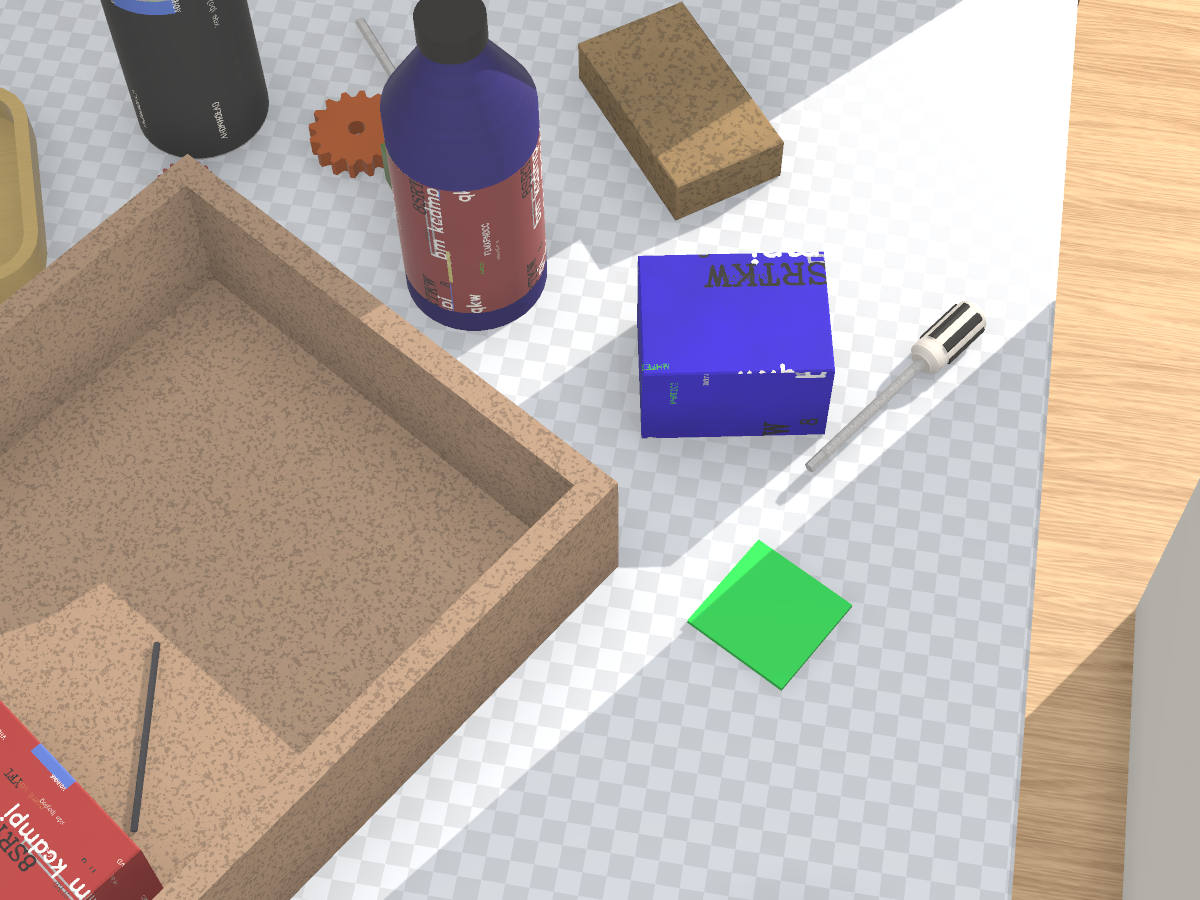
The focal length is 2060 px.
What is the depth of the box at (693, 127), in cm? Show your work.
Actual size ≈ 10.6 cm
Edge pixels: (624, 25), (738, 193)
Size in the image = sqrt((738 - 624)^2 + (193 - 25)^2) = 203 px
Depth = focal length * actual size / size in the image = 2060 * 10.6 / 203 = 107.6 cm
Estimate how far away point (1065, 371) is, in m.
1.94
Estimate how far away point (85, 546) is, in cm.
91.5
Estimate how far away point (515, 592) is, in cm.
82.8
